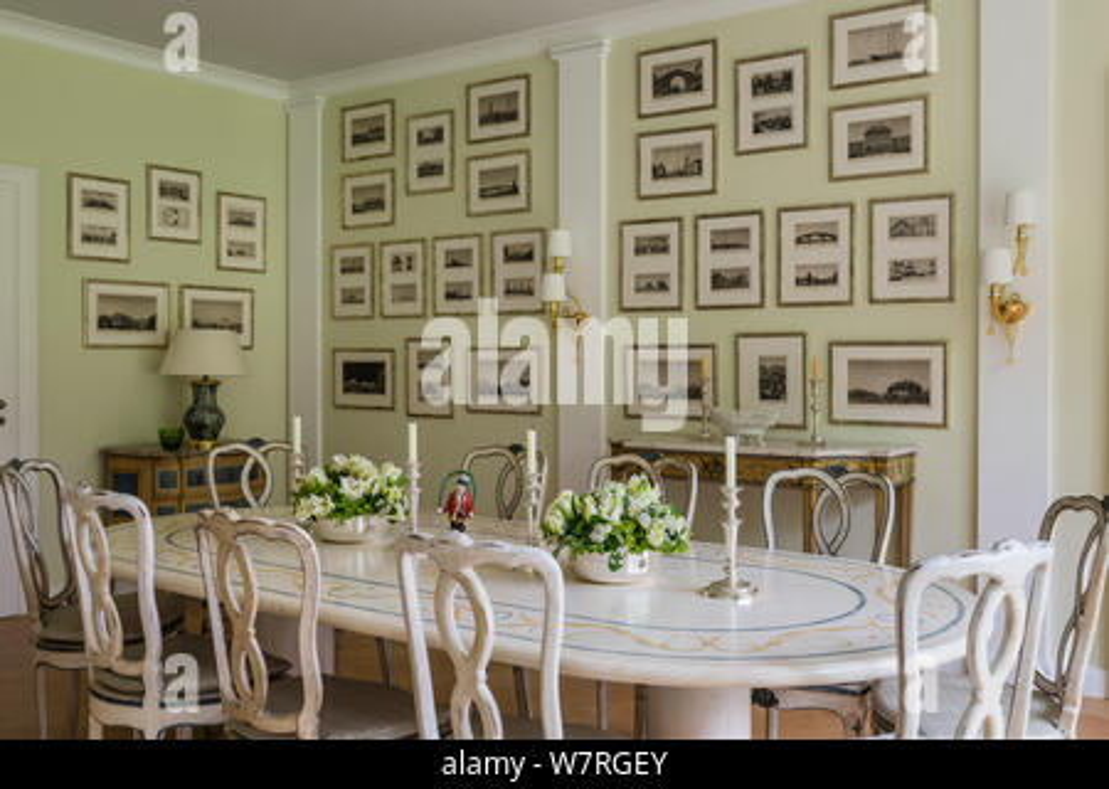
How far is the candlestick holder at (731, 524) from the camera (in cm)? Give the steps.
Edges: (737, 486), (712, 598)
Actual size ~ 27.6 cm
Size in pixels = sqrt((737 - 712)**2 + (598 - 486)**2) = 115 px
Focal length ~ 1080 px
Depth = focal length * actual size / size in pixels = 1080 * 27.6 / 115 = 259.2 cm
